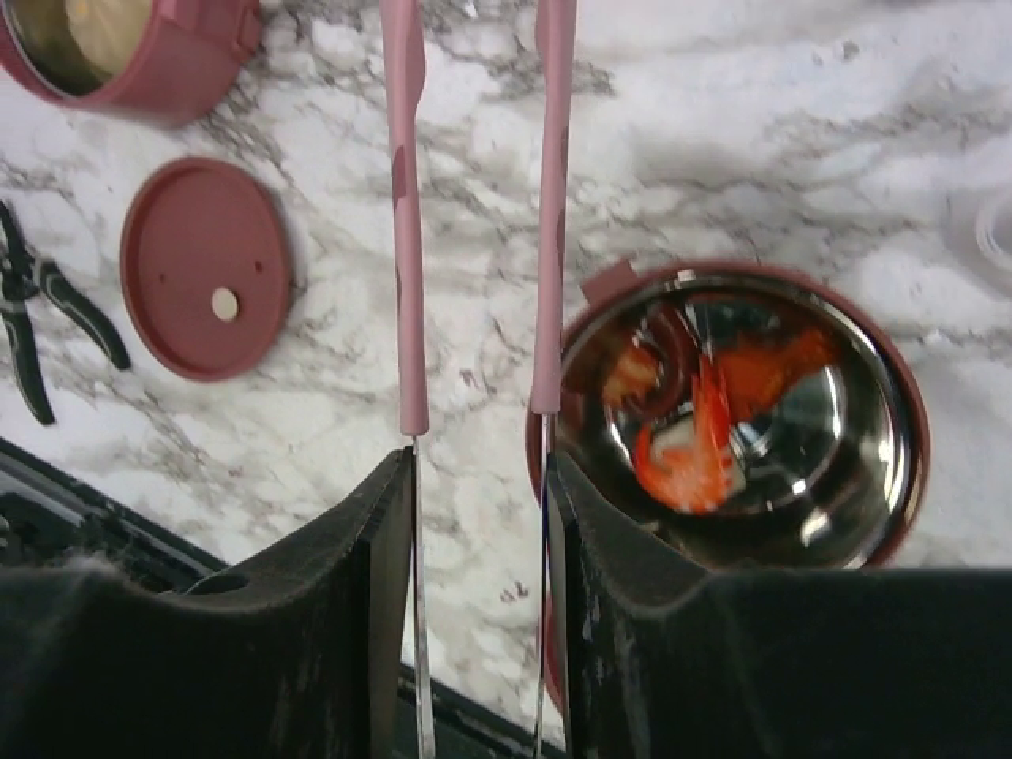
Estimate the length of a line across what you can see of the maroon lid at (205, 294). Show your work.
Actual size: about 14.2 cm
Opposite edges: (205, 158), (205, 380)
Size in pixels = 380 - 158 = 222 px
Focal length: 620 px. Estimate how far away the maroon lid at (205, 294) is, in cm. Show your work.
Distance from the camera = focal length * actual size / size in pixels = 620 * 14.2 / 222 = 39.7 cm
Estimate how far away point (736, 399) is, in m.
0.280
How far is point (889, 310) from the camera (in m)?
0.286
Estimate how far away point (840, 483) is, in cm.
27.4
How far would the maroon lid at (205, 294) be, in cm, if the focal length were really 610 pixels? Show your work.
Distance from the camera = focal length * actual size / size in pixels = 610 * 14.2 / 222 = 39.0 cm
